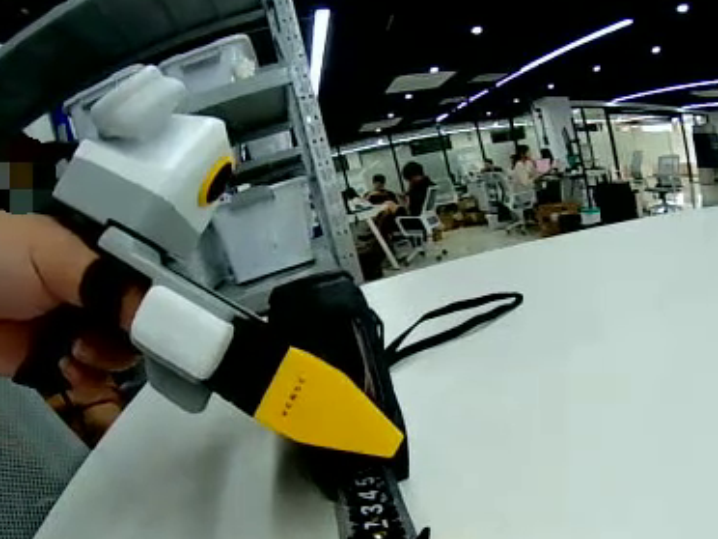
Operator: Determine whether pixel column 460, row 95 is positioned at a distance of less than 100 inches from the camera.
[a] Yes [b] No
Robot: [b]
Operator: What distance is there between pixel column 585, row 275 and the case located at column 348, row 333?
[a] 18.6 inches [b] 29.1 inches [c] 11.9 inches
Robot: [c]
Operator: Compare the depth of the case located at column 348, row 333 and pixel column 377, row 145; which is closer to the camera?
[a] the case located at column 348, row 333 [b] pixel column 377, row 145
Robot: [a]
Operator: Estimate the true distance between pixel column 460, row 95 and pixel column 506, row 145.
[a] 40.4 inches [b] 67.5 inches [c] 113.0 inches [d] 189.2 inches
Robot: [a]
